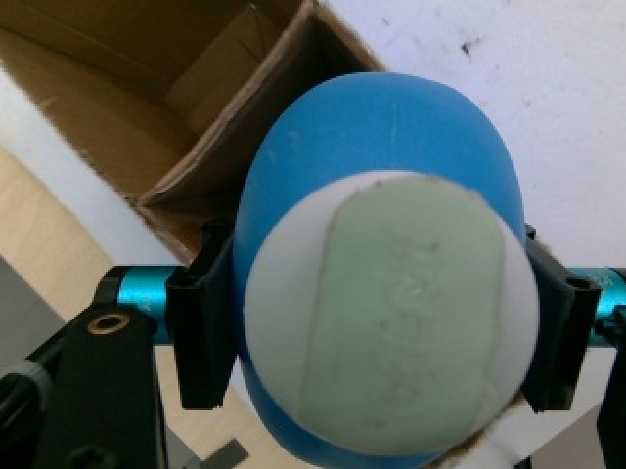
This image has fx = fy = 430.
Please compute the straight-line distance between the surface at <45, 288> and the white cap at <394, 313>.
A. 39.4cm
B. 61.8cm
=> A
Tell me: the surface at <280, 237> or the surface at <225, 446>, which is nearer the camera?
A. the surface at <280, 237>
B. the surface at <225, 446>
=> A
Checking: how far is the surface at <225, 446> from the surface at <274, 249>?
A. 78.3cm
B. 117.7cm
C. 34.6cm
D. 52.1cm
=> C
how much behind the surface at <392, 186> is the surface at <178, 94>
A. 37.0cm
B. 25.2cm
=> B
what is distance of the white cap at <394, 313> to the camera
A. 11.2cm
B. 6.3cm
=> B
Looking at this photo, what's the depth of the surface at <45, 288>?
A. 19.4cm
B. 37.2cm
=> B
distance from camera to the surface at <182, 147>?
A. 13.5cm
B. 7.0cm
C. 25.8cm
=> C
